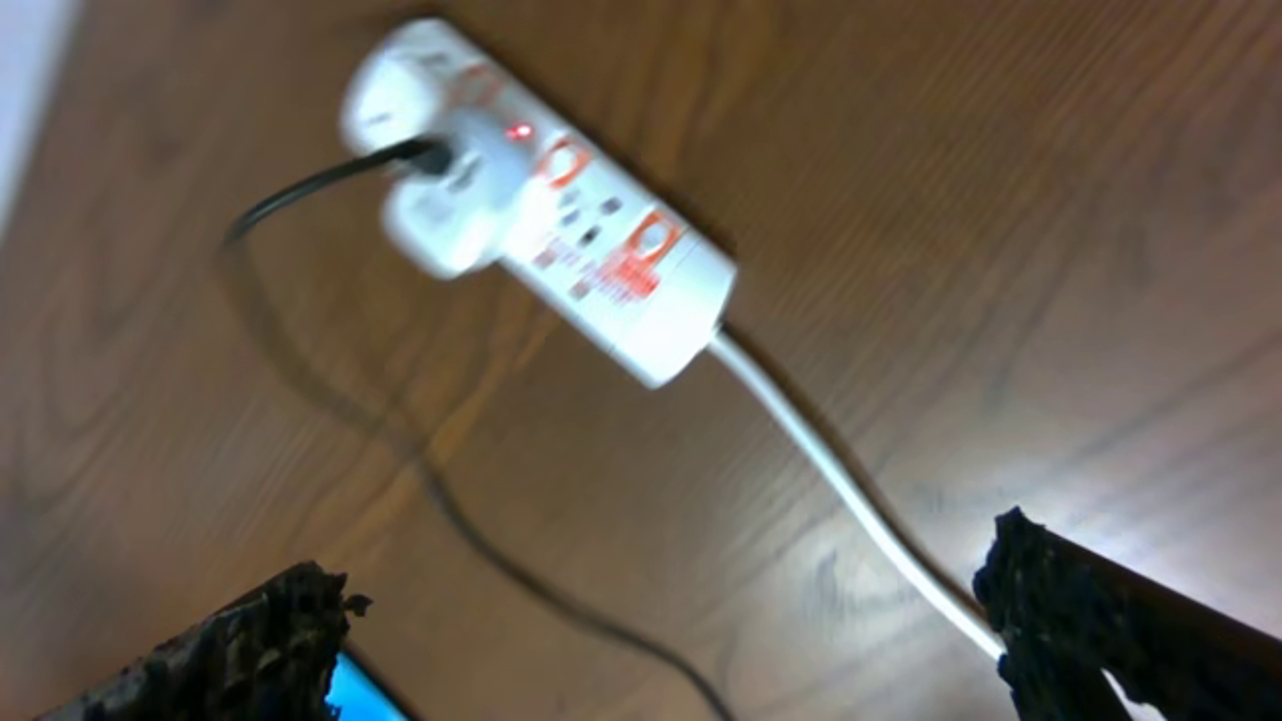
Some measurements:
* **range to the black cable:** 39 cm
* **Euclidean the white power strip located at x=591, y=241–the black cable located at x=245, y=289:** 24 cm
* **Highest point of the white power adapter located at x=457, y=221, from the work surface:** 6 cm
